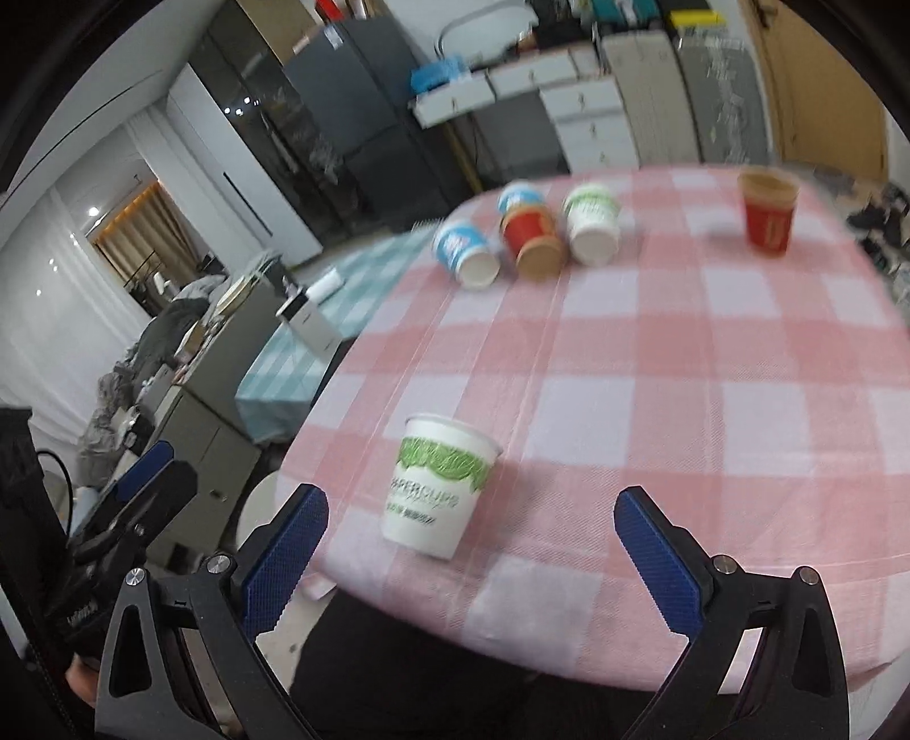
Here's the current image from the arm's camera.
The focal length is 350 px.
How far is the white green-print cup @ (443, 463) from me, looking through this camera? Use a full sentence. Seen from the camera, the white green-print cup @ (443, 463) lies at a depth of 0.213 m.
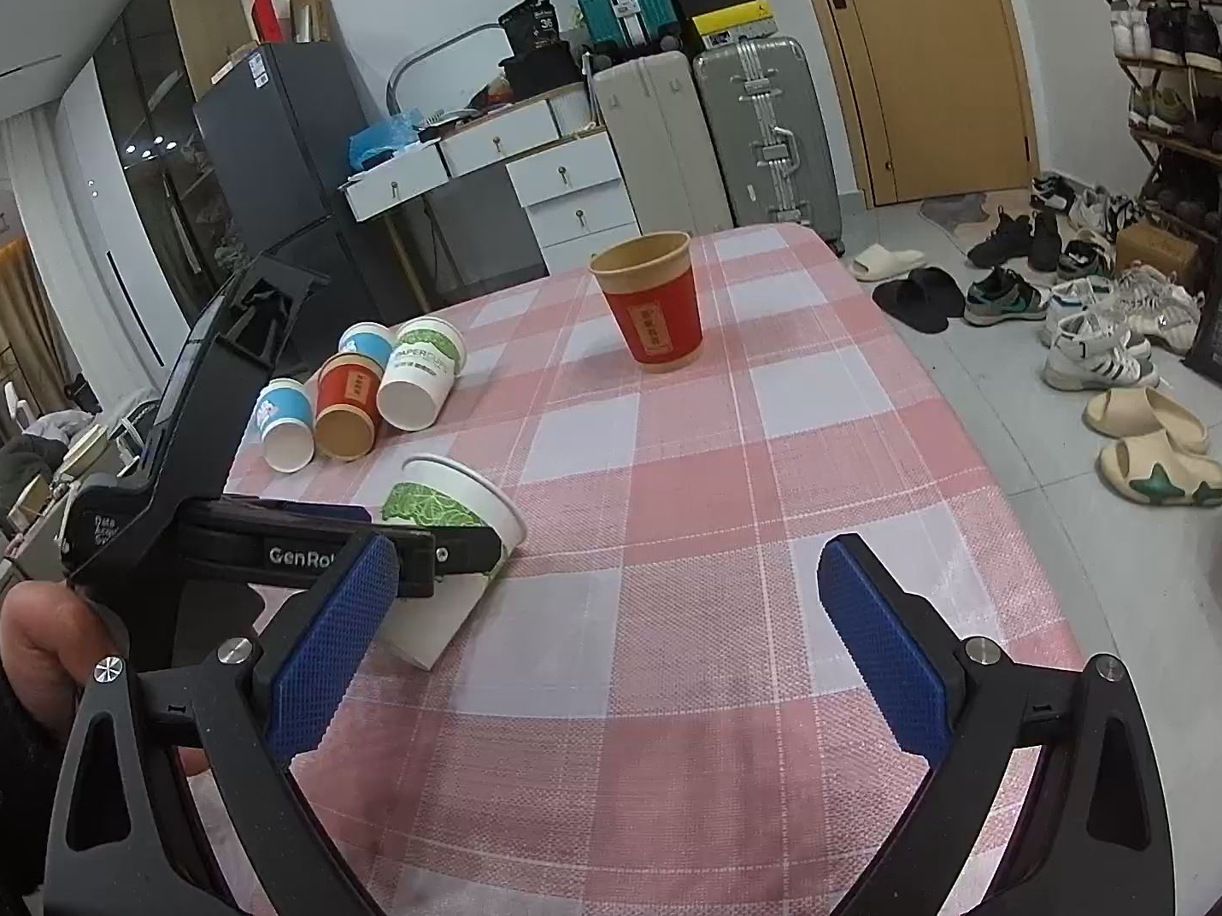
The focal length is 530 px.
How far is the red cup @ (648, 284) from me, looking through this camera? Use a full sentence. Seen from the camera, the red cup @ (648, 284) lies at a depth of 0.337 m.
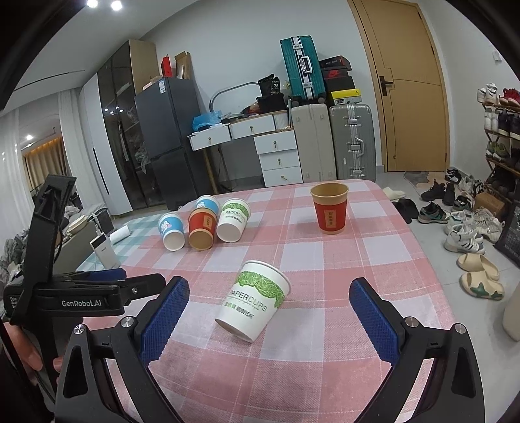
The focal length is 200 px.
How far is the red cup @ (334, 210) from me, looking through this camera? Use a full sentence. Seen from the camera, the red cup @ (334, 210) lies at a depth of 0.350 m.
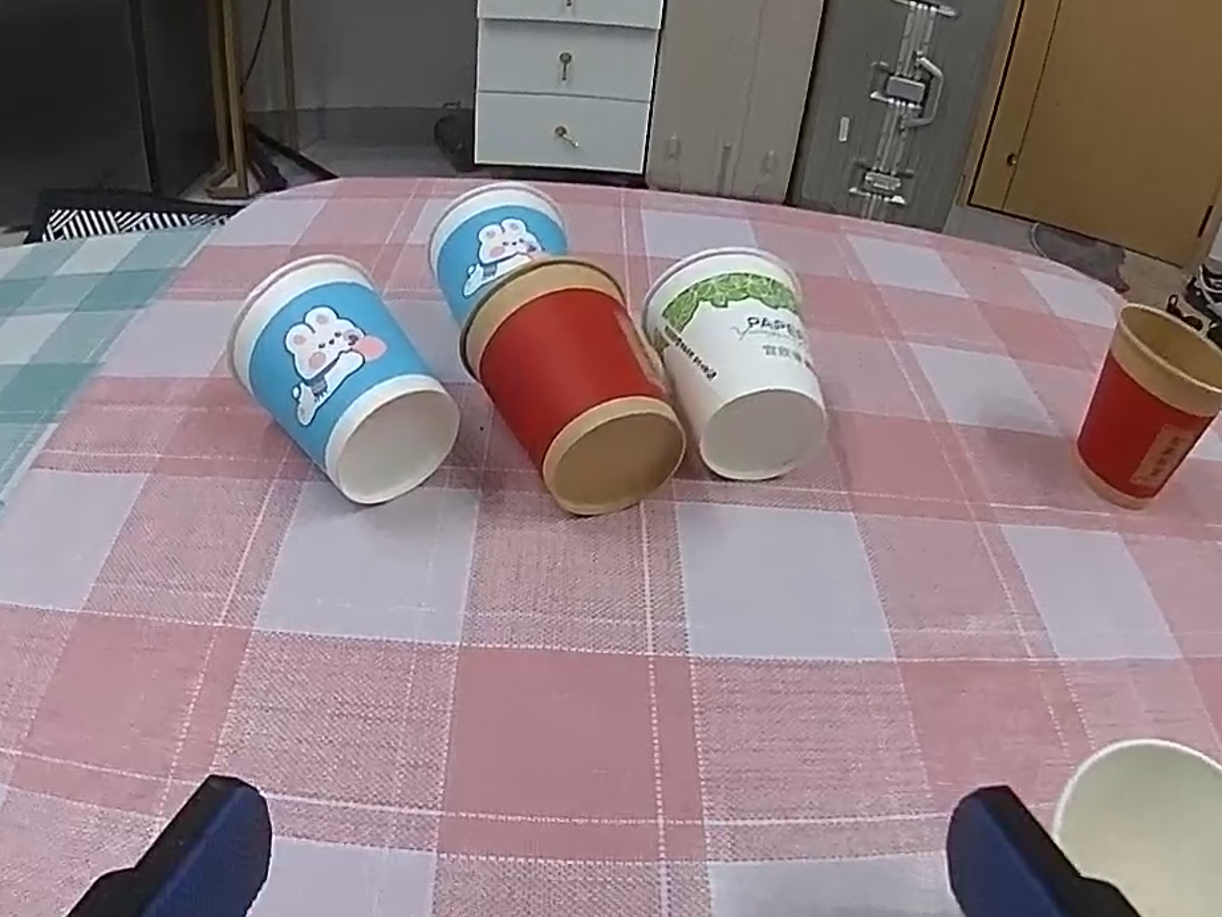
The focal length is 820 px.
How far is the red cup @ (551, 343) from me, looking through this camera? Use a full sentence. Seen from the camera, the red cup @ (551, 343) lies at a depth of 0.299 m.
